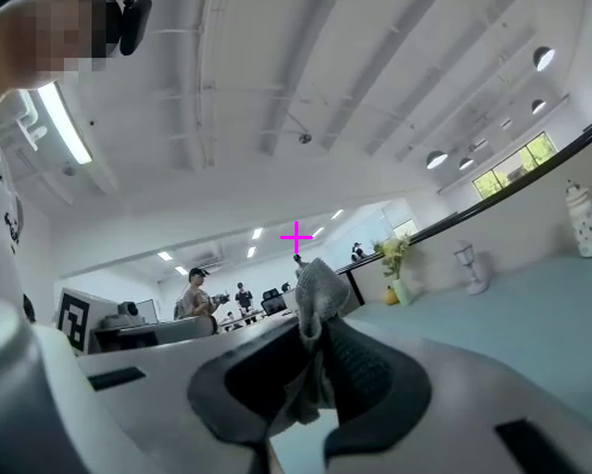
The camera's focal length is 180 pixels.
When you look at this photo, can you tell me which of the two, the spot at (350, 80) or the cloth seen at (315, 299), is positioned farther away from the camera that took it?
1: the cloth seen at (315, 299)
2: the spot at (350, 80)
2
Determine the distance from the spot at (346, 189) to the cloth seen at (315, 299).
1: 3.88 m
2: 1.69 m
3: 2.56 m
1
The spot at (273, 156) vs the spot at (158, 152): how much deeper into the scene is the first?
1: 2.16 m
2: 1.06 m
2
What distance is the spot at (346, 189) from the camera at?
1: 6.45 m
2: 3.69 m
2
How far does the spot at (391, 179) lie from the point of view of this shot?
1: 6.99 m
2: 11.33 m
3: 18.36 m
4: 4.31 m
4
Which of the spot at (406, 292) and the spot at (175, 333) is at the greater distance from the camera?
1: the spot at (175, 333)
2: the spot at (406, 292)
2
